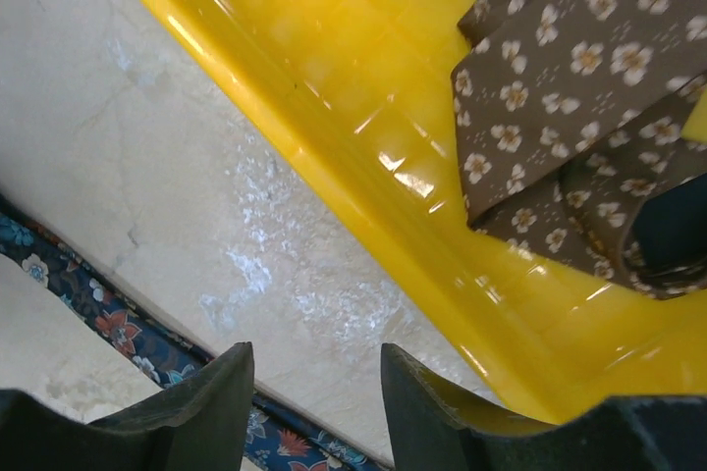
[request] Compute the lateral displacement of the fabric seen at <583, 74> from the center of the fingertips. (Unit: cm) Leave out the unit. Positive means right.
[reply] 9.9
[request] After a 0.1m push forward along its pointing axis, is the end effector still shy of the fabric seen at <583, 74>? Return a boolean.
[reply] false
